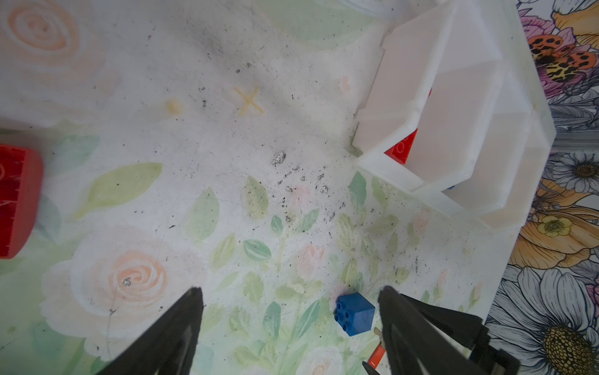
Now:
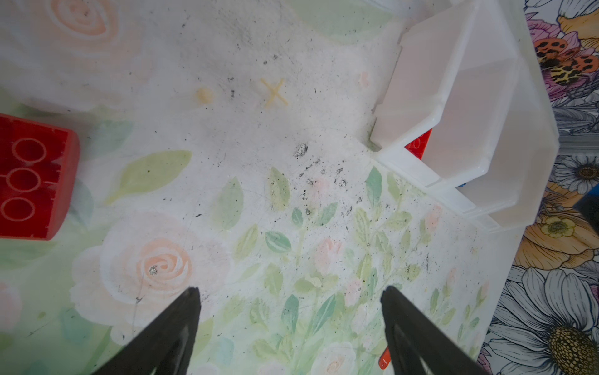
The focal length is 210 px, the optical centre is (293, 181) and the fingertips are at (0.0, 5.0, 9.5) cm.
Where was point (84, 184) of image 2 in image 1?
[50, 199]
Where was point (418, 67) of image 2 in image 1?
[398, 71]
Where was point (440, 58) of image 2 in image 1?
[418, 63]
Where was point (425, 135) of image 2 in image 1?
[408, 139]
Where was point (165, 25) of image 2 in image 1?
[130, 37]
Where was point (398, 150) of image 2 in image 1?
[379, 156]
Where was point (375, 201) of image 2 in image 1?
[360, 206]
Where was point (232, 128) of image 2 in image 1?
[205, 138]
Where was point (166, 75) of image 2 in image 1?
[133, 88]
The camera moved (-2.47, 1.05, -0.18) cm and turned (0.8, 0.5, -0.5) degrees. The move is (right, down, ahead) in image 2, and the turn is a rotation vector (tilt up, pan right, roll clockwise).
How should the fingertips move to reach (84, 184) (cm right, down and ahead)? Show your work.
Same point in image 1: (50, 199)
Lens distortion: small
With the camera's turn undone = (50, 199) rotated by (-0.8, -0.5, 0.5) degrees = (45, 200)
Parallax in x = 45 - 84 = -39 px
Pixels from centre = 45 - 293 = -248 px
Depth = (focal length * move right - pixels from centre * move ahead) / parallax = (210 * (-2.47) - (-248) * (-0.18)) / (-39) = (-518.7 - 44.64) / (-39) = -563.34 / (-39) = 14.4 cm
Right of the camera = (x - centre x) * depth / focal length = (84 - 293) * 14.4 / 210 = -14.3 cm
Down from the camera = (y - centre y) * depth / focal length = (184 - 181) * 14.4 / 210 = 0.2 cm
Offset = (right, down, depth) - fingertips = (-14.3, 0.2, 14.4) - (0.0, 5.0, 9.5) = (-14.3, -4.8, 4.9) cm
Between the fingers? no
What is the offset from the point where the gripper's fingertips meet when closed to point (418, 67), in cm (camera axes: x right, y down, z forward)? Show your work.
Same point in image 1: (398, 71)
Lens distortion: small
With the camera's turn undone = (398, 71) rotated by (-0.8, -0.5, 0.5) degrees = (396, 76)
Parallax in x = 396 - 418 = -22 px
Pixels from centre = 396 - 293 = 103 px
Depth = (focal length * move right - pixels from centre * move ahead) / parallax = (210 * (-2.47) - 103 * (-0.18)) / (-22) = (-518.7 - (-18.54)) / (-22) = -500.16 / (-22) = 22.7 cm
Right of the camera ~ 13.6 cm
Down from the camera ~ -11.6 cm
Offset = (right, down, depth) - fingertips = (13.6, -11.6, 22.7) - (0.0, 5.0, 9.5) = (13.6, -16.6, 13.2) cm
Between the fingers? no
